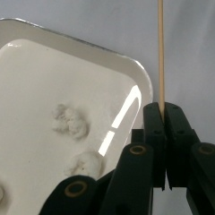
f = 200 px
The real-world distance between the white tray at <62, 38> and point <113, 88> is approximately 5.3 cm.
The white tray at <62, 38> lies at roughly 15.3 cm from the camera.
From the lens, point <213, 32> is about 14.2 cm away.
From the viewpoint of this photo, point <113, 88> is 15.2 cm away.
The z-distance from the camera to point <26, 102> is 16.8 cm.
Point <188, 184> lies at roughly 7.2 cm from the camera.
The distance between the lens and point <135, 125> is 14.2 cm.
